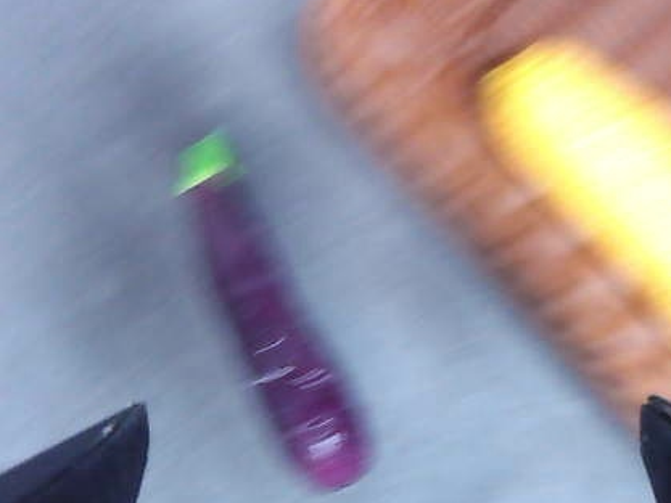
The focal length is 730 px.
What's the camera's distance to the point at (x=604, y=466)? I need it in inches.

12.4 inches

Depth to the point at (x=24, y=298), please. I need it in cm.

34.3 centimetres

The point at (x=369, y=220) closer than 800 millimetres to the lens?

yes

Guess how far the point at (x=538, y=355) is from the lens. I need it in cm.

33.0 centimetres

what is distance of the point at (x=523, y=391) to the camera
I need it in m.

0.325 metres

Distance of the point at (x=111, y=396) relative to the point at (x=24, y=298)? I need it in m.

0.061 metres

